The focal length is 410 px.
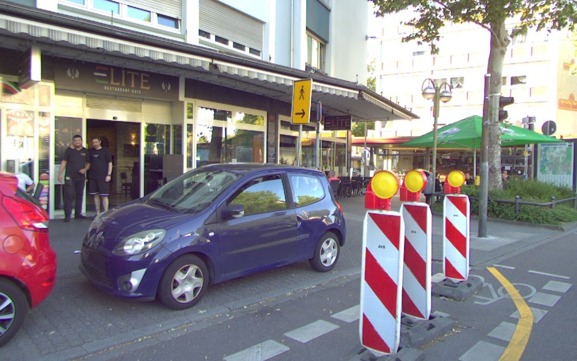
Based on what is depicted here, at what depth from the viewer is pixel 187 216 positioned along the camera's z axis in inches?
170

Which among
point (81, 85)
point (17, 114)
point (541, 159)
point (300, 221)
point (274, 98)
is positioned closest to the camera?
point (300, 221)

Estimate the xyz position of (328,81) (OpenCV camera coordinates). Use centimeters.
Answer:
(110, -267, 1154)

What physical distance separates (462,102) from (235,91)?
83.0 feet

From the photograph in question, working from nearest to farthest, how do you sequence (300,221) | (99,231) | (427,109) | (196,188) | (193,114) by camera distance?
1. (99,231)
2. (196,188)
3. (300,221)
4. (193,114)
5. (427,109)

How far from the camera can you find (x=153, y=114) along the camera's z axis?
10845 mm

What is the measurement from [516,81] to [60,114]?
37.4 meters

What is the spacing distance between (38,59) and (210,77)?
4222 millimetres

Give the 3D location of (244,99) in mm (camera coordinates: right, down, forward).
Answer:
(-1353, -2396, 12583)

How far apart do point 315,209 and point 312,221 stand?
191 mm

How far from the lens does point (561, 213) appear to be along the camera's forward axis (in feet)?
35.4

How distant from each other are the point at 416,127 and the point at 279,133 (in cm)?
2192

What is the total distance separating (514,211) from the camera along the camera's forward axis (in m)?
11.2

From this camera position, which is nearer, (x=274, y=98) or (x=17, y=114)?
(x=17, y=114)

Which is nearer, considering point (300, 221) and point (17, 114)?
point (300, 221)

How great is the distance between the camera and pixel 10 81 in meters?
7.90

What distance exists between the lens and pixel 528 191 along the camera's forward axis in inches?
483

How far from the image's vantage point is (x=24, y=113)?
809 centimetres

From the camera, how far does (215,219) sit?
4.51 metres

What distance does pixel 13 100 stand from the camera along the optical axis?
7974 millimetres

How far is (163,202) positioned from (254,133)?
914cm

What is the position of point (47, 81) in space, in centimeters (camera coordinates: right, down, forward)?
(-508, -201, 837)

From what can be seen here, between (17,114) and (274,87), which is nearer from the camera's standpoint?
(17,114)
